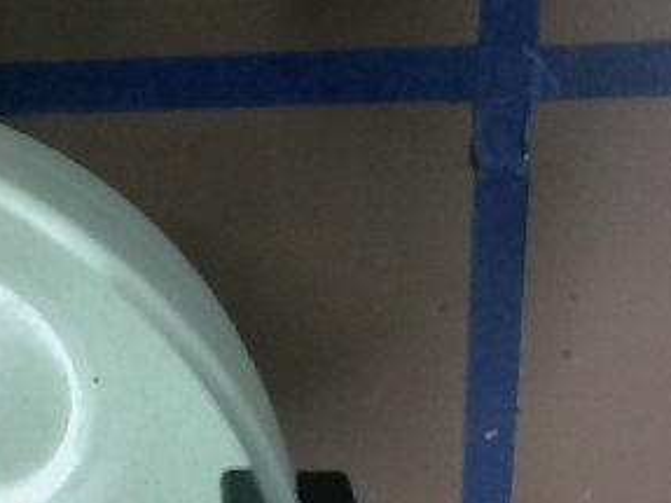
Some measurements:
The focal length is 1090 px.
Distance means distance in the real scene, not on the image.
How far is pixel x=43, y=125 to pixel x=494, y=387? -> My estimate is 0.103 meters.
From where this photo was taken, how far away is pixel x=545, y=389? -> The depth is 0.227 meters.
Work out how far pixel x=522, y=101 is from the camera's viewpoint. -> The camera is 0.201 meters from pixel x=522, y=101.
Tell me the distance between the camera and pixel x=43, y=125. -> Roughly 0.197 meters.
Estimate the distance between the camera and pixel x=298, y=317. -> I'd say 0.216 meters.
